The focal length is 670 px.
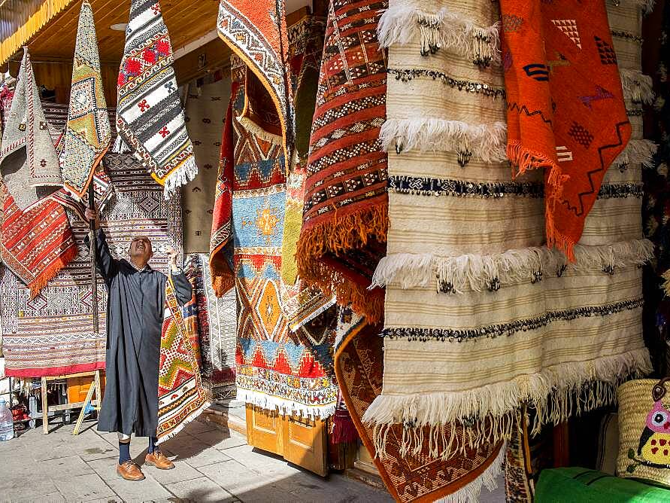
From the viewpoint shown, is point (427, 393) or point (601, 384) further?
point (601, 384)

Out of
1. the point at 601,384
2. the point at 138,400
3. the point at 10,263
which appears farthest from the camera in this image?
the point at 10,263

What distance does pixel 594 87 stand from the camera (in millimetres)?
1703

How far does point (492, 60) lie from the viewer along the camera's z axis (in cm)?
155

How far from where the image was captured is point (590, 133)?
167 cm

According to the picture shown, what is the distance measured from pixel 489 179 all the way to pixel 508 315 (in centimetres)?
32

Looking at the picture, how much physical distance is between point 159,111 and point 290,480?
9.10 ft

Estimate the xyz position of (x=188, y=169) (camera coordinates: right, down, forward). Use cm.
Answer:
(-64, -36, 294)

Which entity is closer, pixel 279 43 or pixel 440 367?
pixel 440 367

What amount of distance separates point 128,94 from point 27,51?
2641 millimetres

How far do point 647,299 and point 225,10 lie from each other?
63.6 inches

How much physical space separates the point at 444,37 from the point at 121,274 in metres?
4.15

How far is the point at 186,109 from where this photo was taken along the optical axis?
5268mm

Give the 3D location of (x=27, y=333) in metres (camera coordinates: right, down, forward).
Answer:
(-2.80, 0.75, 6.14)

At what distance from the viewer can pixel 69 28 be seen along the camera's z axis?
16.6 feet

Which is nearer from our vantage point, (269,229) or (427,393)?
(427,393)

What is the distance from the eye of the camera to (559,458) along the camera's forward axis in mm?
2081

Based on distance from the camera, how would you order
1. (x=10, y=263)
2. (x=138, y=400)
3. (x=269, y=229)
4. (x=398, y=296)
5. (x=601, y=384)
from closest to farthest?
1. (x=398, y=296)
2. (x=601, y=384)
3. (x=269, y=229)
4. (x=138, y=400)
5. (x=10, y=263)

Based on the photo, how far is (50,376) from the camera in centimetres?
623

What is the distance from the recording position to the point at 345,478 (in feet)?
15.0

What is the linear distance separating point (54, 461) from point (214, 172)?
8.57ft

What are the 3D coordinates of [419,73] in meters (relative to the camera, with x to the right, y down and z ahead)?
(0.18, -0.38, 1.41)

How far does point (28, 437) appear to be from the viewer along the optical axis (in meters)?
6.14
